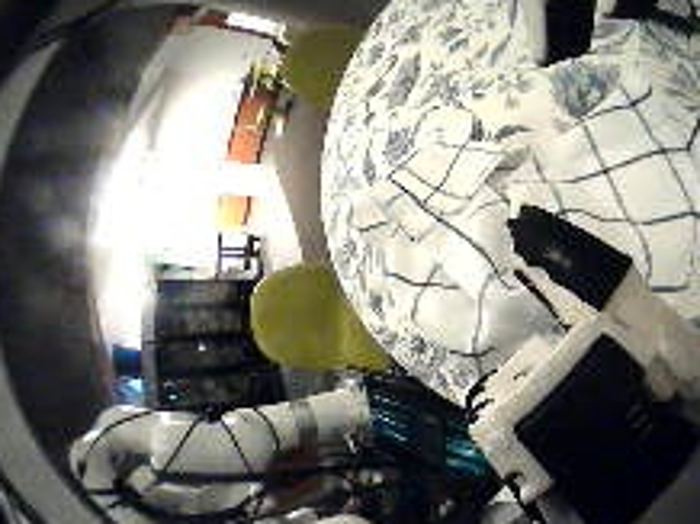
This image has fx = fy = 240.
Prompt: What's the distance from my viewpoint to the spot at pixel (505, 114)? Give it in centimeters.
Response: Depth: 22.3 centimeters.

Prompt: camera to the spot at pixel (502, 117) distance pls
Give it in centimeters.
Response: It's about 22.7 centimeters away.

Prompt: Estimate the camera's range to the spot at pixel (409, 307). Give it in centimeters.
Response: The depth is 19.2 centimeters.

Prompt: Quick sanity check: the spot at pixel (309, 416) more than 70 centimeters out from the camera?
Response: nope

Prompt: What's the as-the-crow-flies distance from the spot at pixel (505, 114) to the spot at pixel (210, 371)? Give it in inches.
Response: Somewhere around 149.1 inches.

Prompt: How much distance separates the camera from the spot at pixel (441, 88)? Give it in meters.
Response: The spot at pixel (441, 88) sits about 0.307 meters away.

